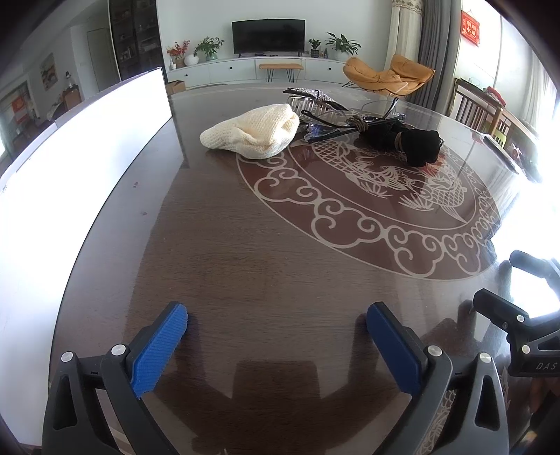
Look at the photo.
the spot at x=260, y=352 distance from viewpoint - 4 inches
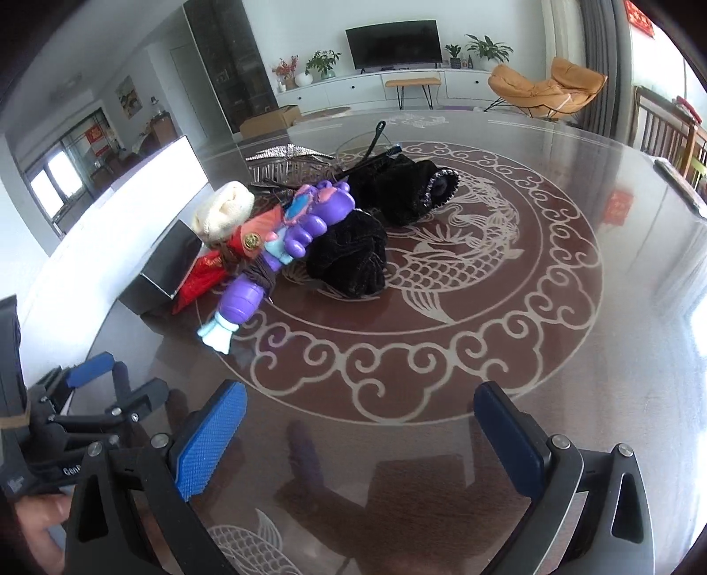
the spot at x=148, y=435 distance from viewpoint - 5 inches
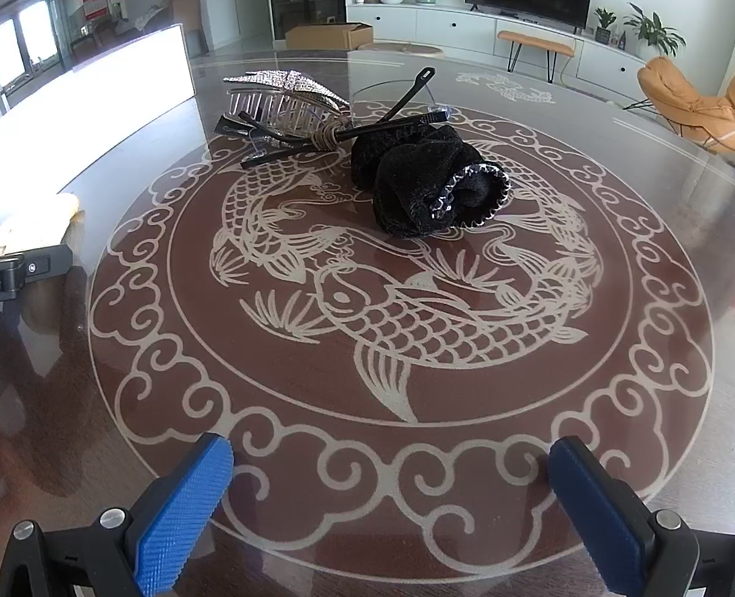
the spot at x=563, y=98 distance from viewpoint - 13 inches
